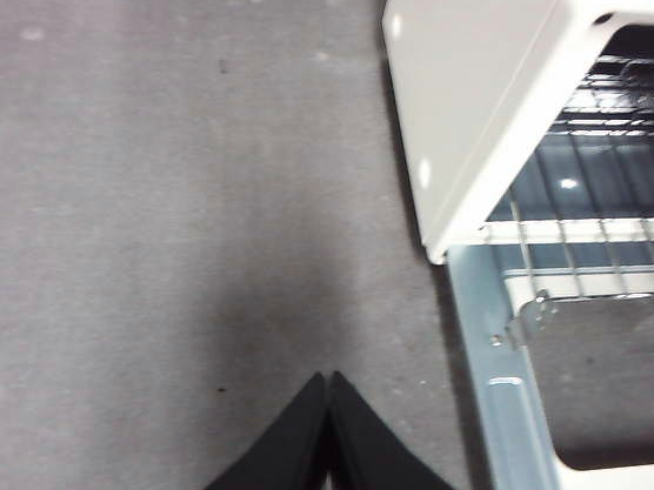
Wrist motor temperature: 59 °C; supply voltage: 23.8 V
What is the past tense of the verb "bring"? Brought
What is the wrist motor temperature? 59 °C
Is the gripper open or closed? Closed
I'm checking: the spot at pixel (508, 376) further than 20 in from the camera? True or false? False
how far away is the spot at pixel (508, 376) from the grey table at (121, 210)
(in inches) 10
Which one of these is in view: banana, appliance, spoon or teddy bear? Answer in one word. Appliance
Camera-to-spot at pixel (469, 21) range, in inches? 10
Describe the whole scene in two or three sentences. A white, box-shaped appliance with metal wires inside stands at the right on a plain grey surface. A pale blue-grey framed part extends from its front. The dark tip of the gripper shows at the bottom edge, and most of the surface to the left is bare.
